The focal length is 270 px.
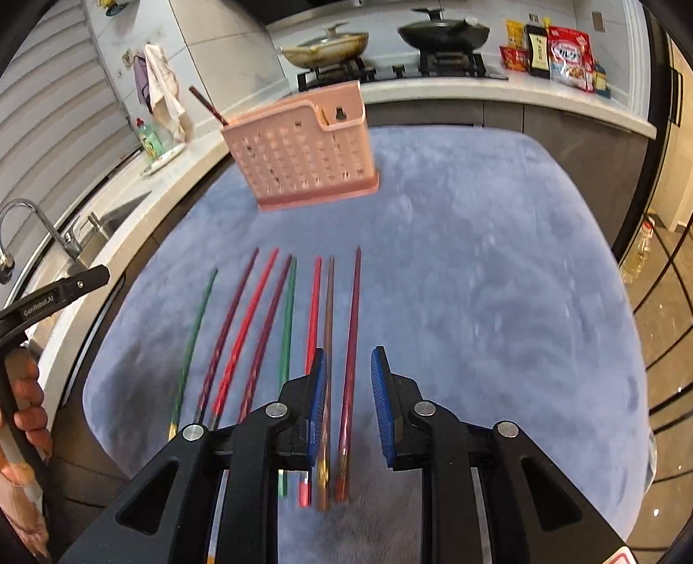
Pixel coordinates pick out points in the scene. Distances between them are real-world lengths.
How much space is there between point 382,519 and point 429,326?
0.515 feet

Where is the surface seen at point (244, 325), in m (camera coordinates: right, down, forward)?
(-0.102, 0.043, 0.259)

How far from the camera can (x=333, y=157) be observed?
31.8 cm

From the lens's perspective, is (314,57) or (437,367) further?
(314,57)

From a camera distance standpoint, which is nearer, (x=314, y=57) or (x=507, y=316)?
(x=507, y=316)

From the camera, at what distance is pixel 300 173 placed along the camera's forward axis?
0.34m

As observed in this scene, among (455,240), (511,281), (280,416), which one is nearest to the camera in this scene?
(280,416)

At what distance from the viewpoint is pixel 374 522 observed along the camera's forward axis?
0.429 feet

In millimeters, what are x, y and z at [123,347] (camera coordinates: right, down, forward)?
(-320, 91, 288)

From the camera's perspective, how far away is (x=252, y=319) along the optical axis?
266 millimetres

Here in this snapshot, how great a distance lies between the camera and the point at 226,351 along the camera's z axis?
0.817ft

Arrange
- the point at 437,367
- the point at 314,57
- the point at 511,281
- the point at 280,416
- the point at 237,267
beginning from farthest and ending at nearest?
the point at 314,57, the point at 237,267, the point at 511,281, the point at 437,367, the point at 280,416

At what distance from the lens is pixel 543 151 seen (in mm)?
360

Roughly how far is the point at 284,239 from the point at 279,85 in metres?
1.14

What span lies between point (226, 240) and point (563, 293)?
0.42 meters

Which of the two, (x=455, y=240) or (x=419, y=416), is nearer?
(x=419, y=416)

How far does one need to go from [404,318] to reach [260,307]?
5.73 inches

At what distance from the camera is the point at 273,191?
367 mm

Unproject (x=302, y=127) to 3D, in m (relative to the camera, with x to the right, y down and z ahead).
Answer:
(-0.052, -0.183, 0.284)

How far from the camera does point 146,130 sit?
0.75 meters

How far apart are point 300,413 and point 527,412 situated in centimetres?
17.3

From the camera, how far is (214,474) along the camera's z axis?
0.190 ft
